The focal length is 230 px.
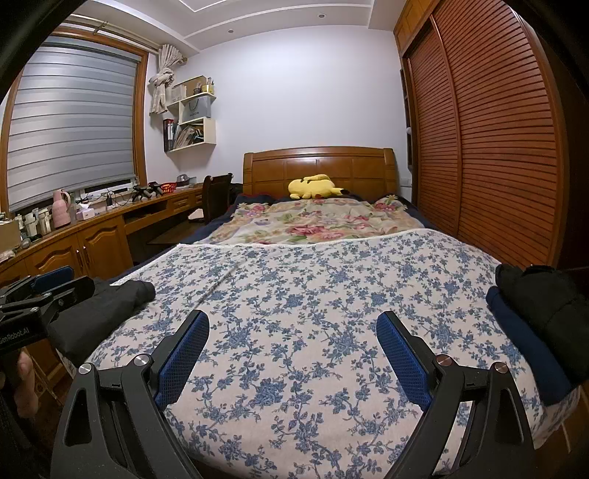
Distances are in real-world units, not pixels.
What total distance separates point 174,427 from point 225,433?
0.073 meters

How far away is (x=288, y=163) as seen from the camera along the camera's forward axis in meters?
2.062

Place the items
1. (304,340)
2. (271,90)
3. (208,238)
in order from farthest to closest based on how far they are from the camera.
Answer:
(271,90)
(208,238)
(304,340)

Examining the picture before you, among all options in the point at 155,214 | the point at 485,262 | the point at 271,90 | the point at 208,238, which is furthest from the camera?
the point at 271,90

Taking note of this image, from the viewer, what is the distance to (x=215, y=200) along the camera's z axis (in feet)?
5.492

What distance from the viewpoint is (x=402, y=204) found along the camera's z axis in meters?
1.638

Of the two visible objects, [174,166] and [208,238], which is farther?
[174,166]

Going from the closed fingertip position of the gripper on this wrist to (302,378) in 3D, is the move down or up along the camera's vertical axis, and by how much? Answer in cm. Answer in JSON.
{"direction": "down", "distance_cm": 14.4}

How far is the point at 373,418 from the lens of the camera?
20.9 centimetres

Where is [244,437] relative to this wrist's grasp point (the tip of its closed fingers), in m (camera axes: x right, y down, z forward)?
(-0.058, 0.184, 0.071)

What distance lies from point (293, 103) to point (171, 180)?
1.570 m

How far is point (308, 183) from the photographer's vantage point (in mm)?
1906

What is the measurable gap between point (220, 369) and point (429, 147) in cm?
162.8

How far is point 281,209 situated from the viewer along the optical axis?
1750 mm

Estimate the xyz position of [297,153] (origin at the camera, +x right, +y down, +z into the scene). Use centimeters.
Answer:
(4.4, -95.0, 204.4)

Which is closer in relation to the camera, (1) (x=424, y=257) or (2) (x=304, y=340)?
(2) (x=304, y=340)

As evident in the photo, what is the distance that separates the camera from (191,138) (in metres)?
2.007

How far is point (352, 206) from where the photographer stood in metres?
1.652

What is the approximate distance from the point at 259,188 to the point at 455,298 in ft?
6.499

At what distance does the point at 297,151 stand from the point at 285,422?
217.0 centimetres

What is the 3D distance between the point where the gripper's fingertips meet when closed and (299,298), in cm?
39.3

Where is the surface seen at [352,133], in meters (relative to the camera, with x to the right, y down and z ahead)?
(0.575, -1.141, 1.937)

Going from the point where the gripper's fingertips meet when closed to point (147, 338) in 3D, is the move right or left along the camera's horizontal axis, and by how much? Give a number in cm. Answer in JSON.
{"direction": "left", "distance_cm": 35.6}

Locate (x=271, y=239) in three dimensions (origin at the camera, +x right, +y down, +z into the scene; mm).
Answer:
(-107, -61, 1124)

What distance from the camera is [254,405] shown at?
246 millimetres

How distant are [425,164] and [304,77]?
1471 mm

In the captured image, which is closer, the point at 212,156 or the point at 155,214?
the point at 155,214
